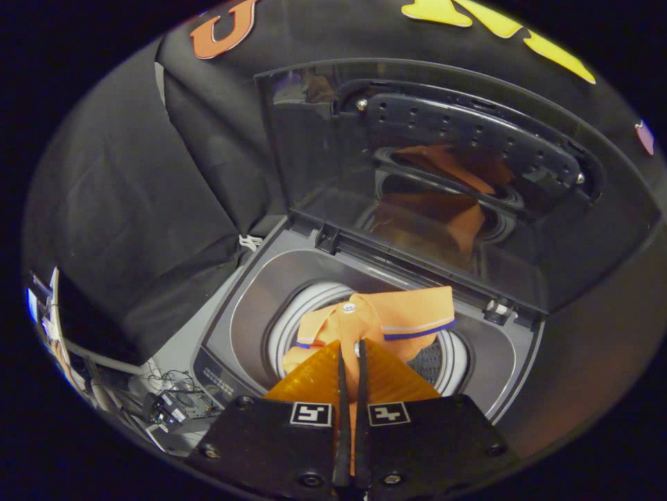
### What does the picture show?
A gripper holds an orange garment over the drum of an open top-loading washing machine.

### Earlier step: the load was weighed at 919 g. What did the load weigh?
The load weighed 919 g.

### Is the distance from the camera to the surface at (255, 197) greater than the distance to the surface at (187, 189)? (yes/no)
yes

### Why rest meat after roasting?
To keep it juicy

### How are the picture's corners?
Black, from the round fisheye view

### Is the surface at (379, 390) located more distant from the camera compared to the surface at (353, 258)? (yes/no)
no

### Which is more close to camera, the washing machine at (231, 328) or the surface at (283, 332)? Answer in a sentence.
Depth-wise, of the washing machine at (231, 328) and the surface at (283, 332), the nearer is the washing machine at (231, 328).

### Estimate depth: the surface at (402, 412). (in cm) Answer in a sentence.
Relative to the camera, the surface at (402, 412) sits at a depth of 5.9 cm.

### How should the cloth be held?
Pinch a fold firmly, without tugging

